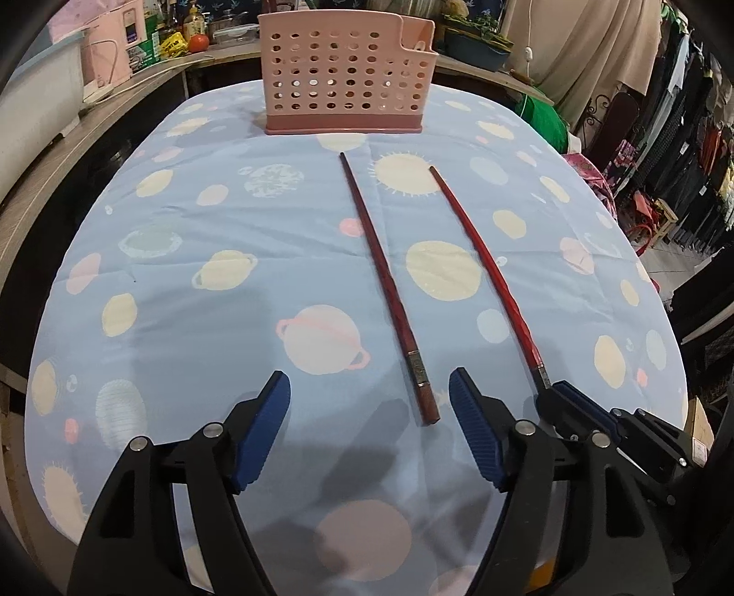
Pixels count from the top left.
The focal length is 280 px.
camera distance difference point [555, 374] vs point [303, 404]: 2.0 centimeters.
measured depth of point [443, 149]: 27.4 centimeters.
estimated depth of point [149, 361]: 12.9 centimeters.
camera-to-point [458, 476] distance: 11.9 centimeters.
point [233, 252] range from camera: 17.5 centimeters.
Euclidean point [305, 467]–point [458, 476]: 7.7 centimeters.
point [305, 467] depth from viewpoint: 11.6 centimeters.
